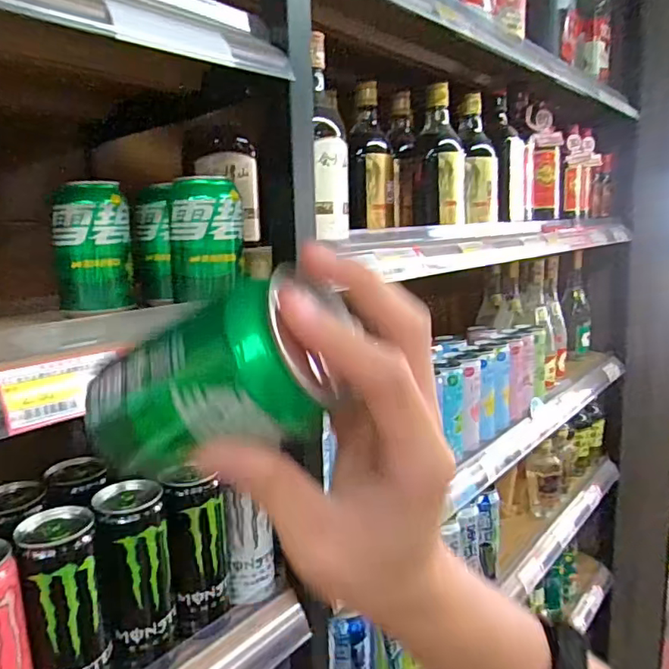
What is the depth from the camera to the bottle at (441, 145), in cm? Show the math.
Edges: (441, 82), (441, 225)
Actual span across the view ≈ 19.9 cm
Span in the image = 225 − 82 = 143 px
Focal length ≈ 550 px
Distance from the camera = focal length × actual span / span in the image = 550 × 19.9 / 143 = 76.5 cm
